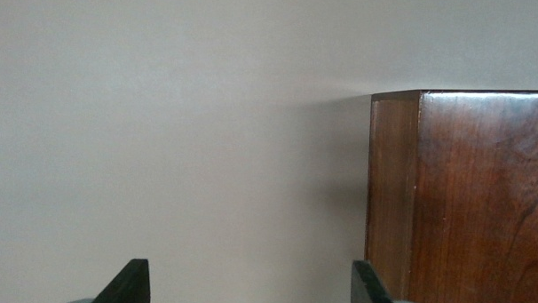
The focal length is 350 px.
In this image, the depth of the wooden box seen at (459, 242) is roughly 0.41 meters.
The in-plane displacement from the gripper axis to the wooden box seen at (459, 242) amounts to 0.23 meters right and 0.07 meters down.
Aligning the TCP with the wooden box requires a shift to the right.
